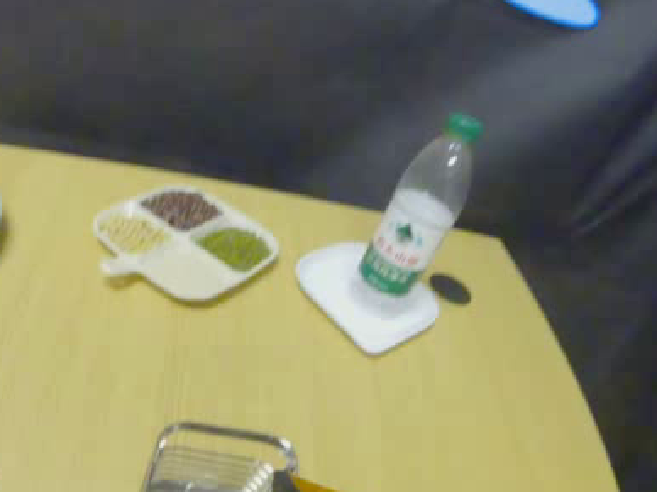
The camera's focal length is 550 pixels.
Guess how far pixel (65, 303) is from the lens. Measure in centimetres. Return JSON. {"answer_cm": 41.6}
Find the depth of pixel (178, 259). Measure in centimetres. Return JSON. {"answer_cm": 49.4}
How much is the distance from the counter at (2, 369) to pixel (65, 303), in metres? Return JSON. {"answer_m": 0.092}
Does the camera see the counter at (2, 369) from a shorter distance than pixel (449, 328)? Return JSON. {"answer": true}
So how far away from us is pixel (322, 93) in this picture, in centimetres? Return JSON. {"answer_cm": 64.6}
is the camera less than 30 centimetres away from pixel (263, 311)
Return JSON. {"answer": false}
